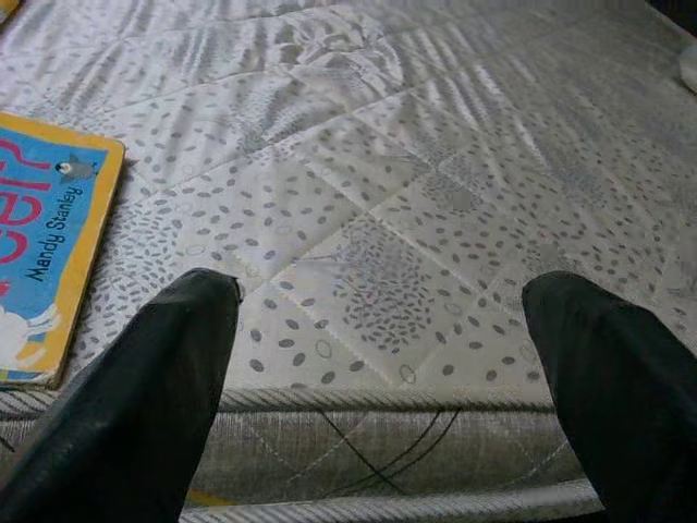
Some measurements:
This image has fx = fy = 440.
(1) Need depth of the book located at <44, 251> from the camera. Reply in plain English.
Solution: Relative to the camera, the book located at <44, 251> sits at a depth of 228 mm.
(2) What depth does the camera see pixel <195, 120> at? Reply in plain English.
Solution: The distance between the camera and pixel <195, 120> comes out to 346 mm.
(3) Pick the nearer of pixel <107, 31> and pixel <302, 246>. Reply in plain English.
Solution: Of pixel <302, 246> and pixel <107, 31>, the one nearer the lens is pixel <302, 246>.
